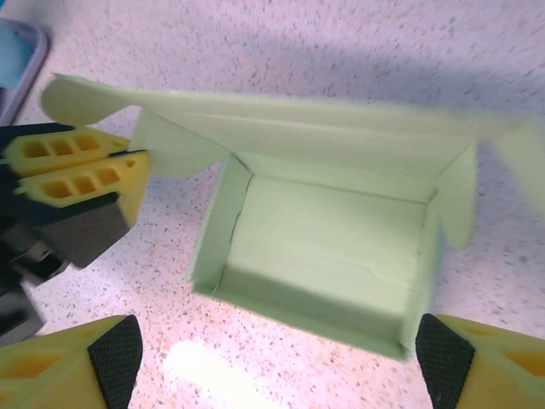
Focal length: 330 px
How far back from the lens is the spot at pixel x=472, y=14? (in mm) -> The camera sees the spot at pixel x=472, y=14 at a depth of 261 millimetres.
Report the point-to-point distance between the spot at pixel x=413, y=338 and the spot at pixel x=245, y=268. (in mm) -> The segment joining the spot at pixel x=413, y=338 and the spot at pixel x=245, y=268 has a length of 131 millimetres.
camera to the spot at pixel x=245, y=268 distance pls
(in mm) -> The spot at pixel x=245, y=268 appears at a camera distance of 271 millimetres.
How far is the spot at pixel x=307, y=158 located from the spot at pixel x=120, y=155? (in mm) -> The actual distance between the spot at pixel x=307, y=158 and the spot at pixel x=120, y=155 is close to 104 millimetres.
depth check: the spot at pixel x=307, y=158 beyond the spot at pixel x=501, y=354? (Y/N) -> Y
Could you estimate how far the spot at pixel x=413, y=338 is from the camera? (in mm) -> The photo places the spot at pixel x=413, y=338 at a depth of 207 millimetres.
